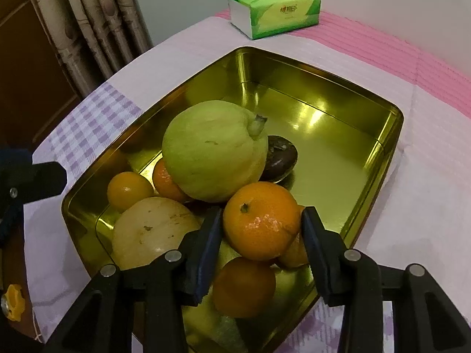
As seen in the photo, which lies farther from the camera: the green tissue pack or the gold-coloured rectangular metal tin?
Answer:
the green tissue pack
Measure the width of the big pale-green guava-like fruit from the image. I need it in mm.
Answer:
approximately 60 mm
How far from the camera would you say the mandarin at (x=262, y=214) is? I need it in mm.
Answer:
approximately 101 mm
